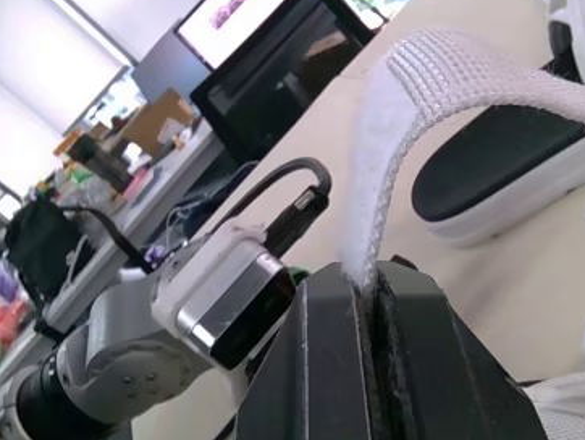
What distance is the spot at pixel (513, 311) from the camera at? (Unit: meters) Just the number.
0.283

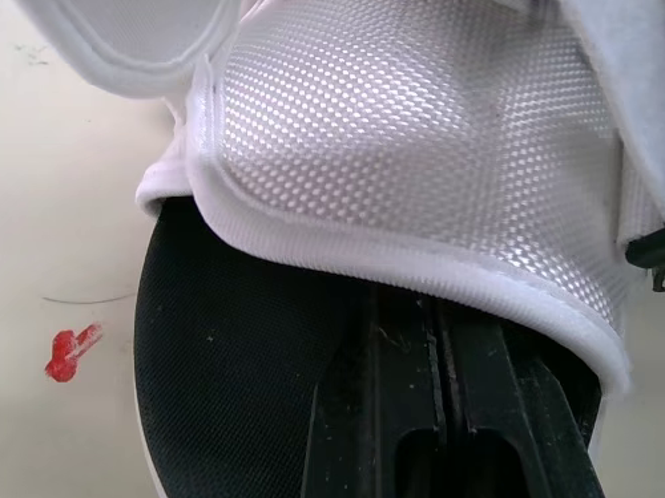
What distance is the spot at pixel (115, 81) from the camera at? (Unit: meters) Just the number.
0.080

